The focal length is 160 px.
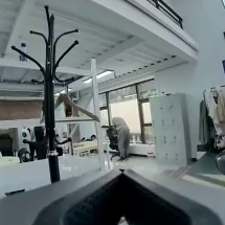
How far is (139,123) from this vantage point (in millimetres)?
5206

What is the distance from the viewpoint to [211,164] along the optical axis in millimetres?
2654

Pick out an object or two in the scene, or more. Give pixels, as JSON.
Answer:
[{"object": "hanger", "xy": [70, 105]}]

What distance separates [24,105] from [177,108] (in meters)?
4.245

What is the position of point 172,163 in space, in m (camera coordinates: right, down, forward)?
(1.481, 1.321, 3.809)

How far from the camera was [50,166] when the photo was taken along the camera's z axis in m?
0.757

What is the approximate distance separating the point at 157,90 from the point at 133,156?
7.296 ft

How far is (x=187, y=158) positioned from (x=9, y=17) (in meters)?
4.544

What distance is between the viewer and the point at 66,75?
1.727 meters

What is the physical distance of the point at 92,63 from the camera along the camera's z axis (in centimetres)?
146.5

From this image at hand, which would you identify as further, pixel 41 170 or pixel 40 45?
pixel 40 45

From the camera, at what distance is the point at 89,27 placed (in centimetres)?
232.4

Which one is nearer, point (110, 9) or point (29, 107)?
point (110, 9)

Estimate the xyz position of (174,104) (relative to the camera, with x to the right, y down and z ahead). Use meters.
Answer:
(1.533, -0.185, 3.761)

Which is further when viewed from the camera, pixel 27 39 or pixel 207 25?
pixel 207 25

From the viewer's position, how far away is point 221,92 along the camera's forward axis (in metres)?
3.159

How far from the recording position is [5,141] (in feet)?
13.772

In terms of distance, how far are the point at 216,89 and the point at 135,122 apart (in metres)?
2.785
